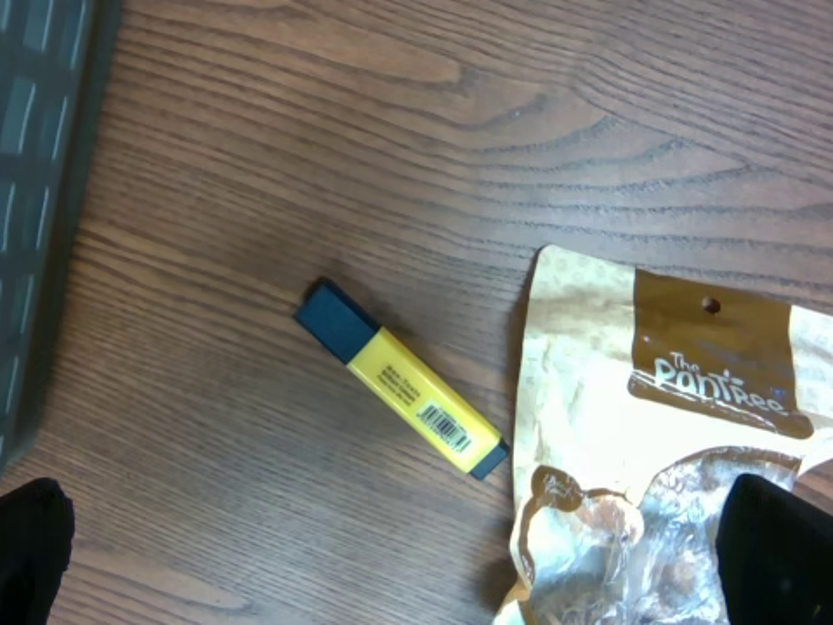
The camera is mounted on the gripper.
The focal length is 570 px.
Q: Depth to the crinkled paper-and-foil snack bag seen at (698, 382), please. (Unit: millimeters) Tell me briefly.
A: I'd say 225 millimeters.
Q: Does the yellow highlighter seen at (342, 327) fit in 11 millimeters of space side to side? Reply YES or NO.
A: NO
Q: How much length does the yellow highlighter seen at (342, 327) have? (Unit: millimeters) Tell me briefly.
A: I'd say 115 millimeters.
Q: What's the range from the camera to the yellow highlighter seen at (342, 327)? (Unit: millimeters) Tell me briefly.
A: Estimated at 251 millimeters.
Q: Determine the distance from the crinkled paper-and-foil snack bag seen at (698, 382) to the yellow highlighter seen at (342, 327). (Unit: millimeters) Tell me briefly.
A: approx 148 millimeters
